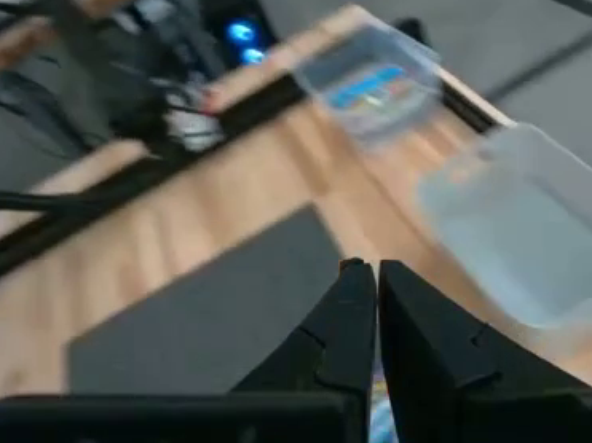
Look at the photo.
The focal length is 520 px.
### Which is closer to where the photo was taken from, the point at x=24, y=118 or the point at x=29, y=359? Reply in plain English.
That would be the point at x=29, y=359.

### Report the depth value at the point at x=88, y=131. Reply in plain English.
190 cm from the camera.

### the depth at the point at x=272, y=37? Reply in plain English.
Roughly 215 cm from the viewpoint.

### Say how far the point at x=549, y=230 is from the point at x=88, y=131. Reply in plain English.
Around 175 cm, point to point.

